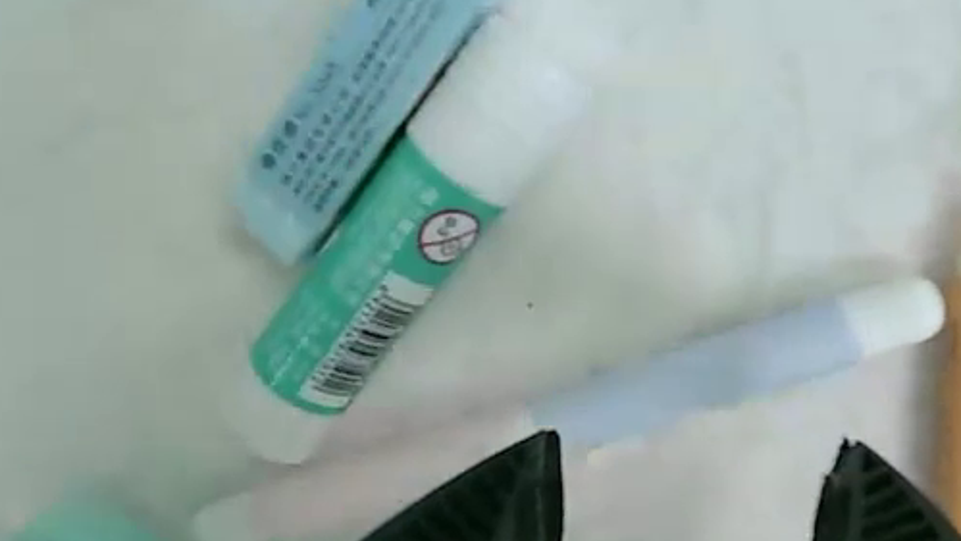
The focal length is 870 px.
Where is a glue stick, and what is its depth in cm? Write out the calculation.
Pixel: (478, 139)
Edges: (352, 210), (444, 280)
Size in pixels = sqrt((444 - 352)^2 + (280 - 210)^2) = 116 px
Actual size: about 1.8 cm
Distance from the camera = focal length * actual size / size in pixels = 870 * 1.8 / 116 = 13.5 cm
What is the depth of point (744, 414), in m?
0.162
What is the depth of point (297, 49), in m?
0.146
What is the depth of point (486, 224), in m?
0.141
